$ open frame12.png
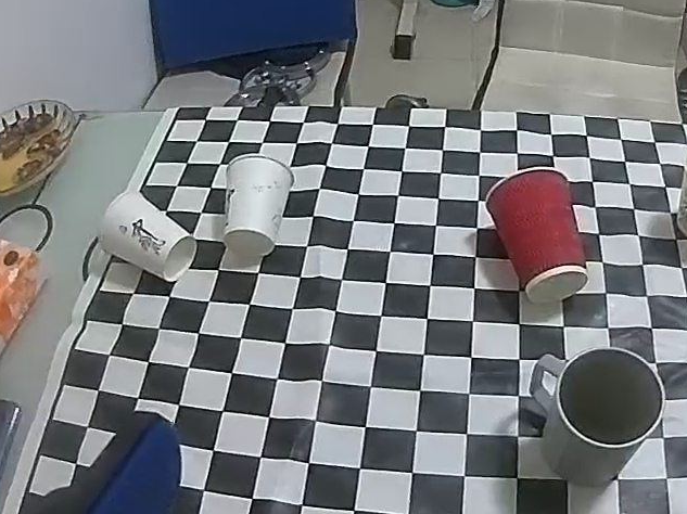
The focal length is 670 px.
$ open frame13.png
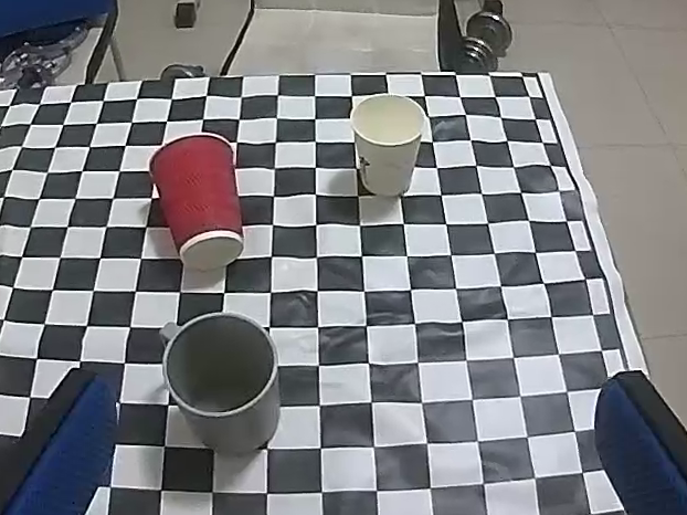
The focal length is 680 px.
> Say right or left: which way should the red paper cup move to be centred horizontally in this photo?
right
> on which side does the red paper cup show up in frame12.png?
right
